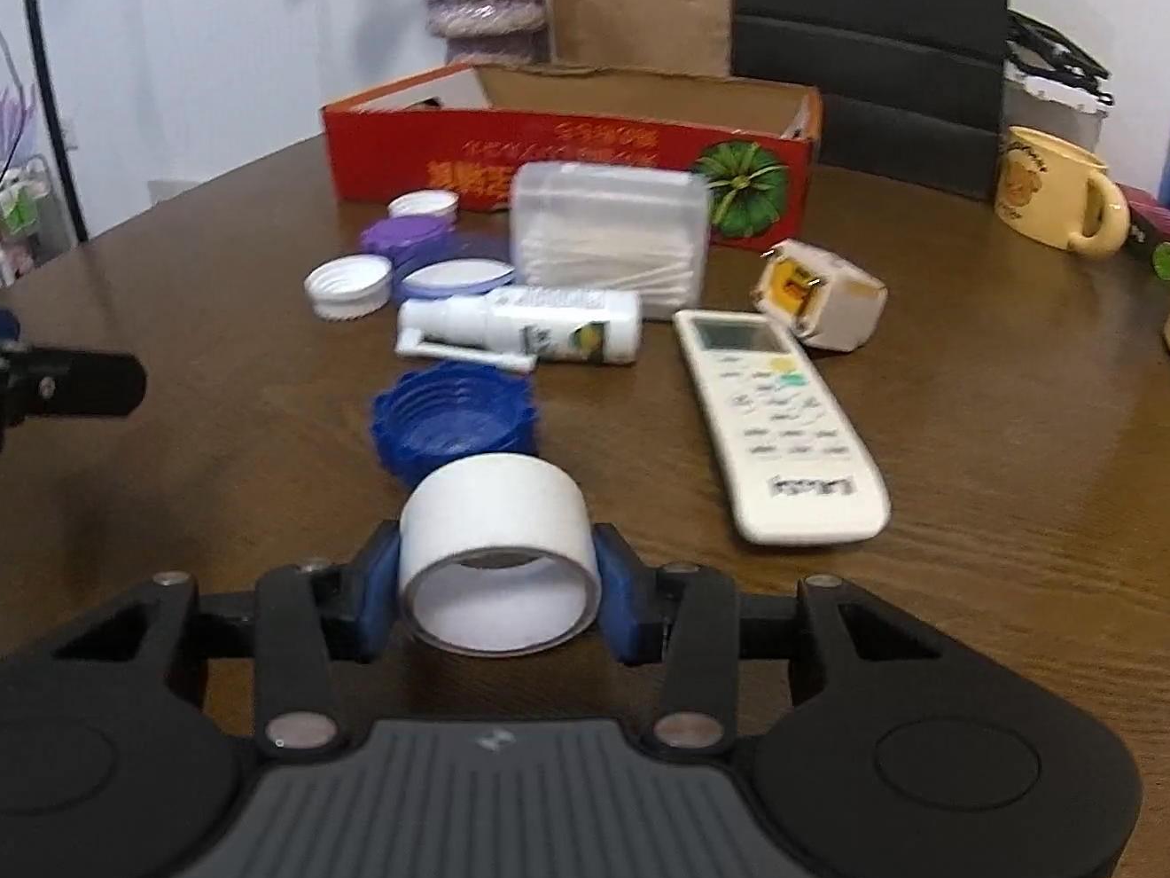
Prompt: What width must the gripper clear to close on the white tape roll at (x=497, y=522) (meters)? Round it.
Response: Approx. 0.04 m.

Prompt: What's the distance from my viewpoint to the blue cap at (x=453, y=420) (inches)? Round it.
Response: Approx. 9 in.

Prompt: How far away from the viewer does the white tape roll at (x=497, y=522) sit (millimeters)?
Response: Approx. 118 mm.

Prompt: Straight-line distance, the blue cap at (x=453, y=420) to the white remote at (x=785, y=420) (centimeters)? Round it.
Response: Approx. 11 cm.

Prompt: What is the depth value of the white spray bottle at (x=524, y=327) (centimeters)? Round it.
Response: Approx. 26 cm.

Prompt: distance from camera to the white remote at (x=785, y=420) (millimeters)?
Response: Approx. 197 mm.

